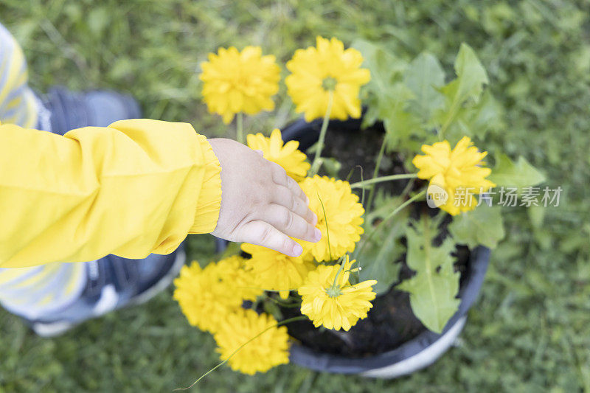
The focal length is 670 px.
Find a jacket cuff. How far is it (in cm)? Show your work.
Pixel: (208, 192)
Edges: (206, 138), (206, 232)
Apparent span = 232 - 138 = 94 px
Real span: about 7.6 cm
Distance = focal length * real span / apparent span = 670 * 7.6 / 94 = 54.2 cm
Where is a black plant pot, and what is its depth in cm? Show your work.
Pixel: (413, 347)
Edges: (320, 122), (415, 369)
Apparent span = sqrt((415 - 320)^2 + (369 - 122)^2) = 265 px
Real span: about 27.8 cm
Distance = focal length * real span / apparent span = 670 * 27.8 / 265 = 70.3 cm
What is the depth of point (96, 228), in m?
0.514
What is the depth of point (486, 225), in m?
0.658
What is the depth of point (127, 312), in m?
0.971
